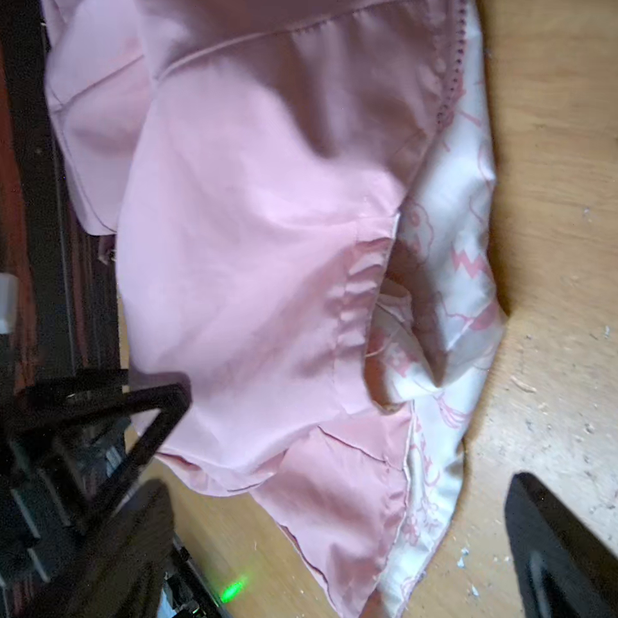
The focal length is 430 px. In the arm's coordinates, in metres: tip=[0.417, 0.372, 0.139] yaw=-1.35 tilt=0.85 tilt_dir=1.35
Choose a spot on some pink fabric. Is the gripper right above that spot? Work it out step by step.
Pink fabric: at (251, 83)
Going straight down, the gripper lands at: (541, 348)
Gap right in the image ≈ -0.072 m
Gap up in the image ≈ 0.098 m
Image right, in the arm's axes = (cos(yaw), sin(yaw)) = (cos(-1.35), sin(-1.35)) = (0.219, -0.976)
Image up, in the arm's axes = (-sin(yaw), cos(yaw)) = (0.976, 0.219)
Move = gap right × image right + gap up × image up = -0.072 × (0.219, -0.976) + 0.098 × (0.976, 0.219) = (0.080, 0.092) m
Target = tip + move = (0.417, 0.372) + (0.080, 0.092) = (0.497, 0.464) m
Distance to move = √(0.080² + 0.092²) = 0.122 m
Lined up (within 0.02 m)? 0.122 ≥ 0.02, so no
